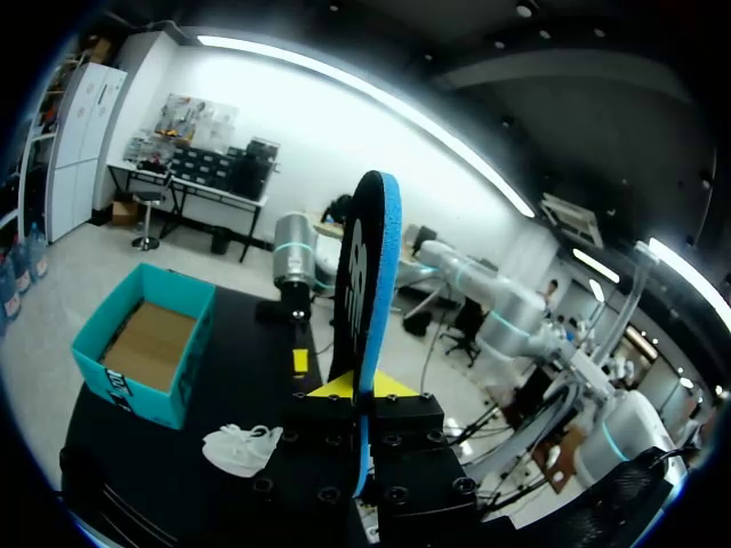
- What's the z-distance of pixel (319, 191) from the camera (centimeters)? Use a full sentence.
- Looking through the camera, pixel (319, 191) is about 295.5 cm away.
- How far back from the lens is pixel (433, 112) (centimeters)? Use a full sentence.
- Seen from the camera, pixel (433, 112) lies at a depth of 250.4 cm.
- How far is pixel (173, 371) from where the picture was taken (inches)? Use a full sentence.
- The estimated depth of pixel (173, 371) from the camera is 17.5 in.
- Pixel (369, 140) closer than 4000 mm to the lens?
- yes
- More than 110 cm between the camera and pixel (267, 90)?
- yes
